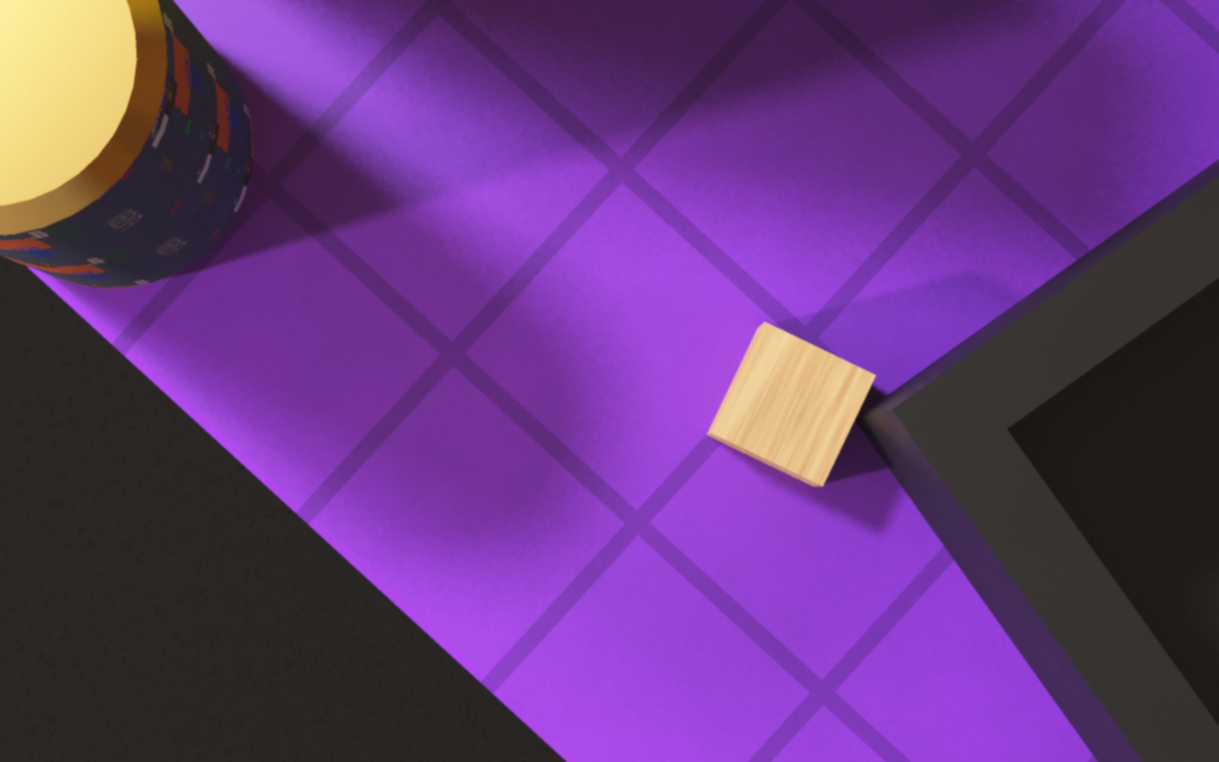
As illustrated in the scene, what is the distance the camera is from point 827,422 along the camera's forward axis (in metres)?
0.585

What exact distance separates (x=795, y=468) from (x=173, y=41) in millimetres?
155

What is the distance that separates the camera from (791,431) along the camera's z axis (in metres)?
0.584

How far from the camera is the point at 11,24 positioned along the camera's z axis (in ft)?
1.555

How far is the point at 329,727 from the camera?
54.05 inches

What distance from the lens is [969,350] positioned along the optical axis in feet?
1.793

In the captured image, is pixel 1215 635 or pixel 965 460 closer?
pixel 965 460

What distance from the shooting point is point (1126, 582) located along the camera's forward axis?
1.980 ft

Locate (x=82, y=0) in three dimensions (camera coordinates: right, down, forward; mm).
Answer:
(-78, -56, 474)

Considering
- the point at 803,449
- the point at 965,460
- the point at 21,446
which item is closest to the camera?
the point at 965,460

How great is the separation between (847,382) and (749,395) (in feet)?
0.059

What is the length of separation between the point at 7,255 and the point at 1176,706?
207mm

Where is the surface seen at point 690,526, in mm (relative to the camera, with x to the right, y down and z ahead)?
(15, 27, 606)

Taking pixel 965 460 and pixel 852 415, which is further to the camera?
pixel 852 415

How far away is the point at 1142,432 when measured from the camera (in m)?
0.605

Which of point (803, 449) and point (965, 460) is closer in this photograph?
point (965, 460)

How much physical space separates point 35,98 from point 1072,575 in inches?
7.36

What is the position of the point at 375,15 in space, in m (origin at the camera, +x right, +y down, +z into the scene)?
(-0.044, -0.069, 0.609)

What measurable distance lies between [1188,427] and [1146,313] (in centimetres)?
7.7

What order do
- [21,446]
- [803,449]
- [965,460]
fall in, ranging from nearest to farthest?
1. [965,460]
2. [803,449]
3. [21,446]

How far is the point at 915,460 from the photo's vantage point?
0.551 meters

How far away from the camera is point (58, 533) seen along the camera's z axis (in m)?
1.375

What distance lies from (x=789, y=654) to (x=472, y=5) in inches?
5.39
